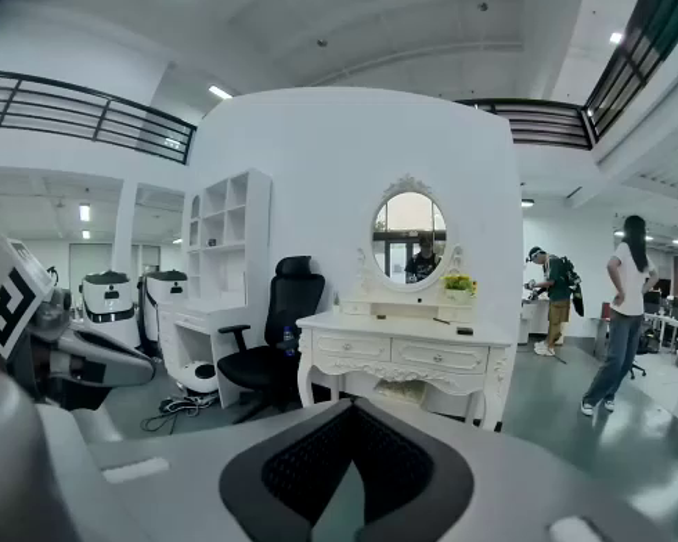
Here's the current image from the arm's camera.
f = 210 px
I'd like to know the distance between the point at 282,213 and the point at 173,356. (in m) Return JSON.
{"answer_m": 1.665}
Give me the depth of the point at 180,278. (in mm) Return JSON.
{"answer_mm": 1985}
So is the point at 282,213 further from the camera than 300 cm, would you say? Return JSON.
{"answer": false}
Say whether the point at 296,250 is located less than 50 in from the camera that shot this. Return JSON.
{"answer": false}
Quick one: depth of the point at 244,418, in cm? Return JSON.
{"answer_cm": 111.3}
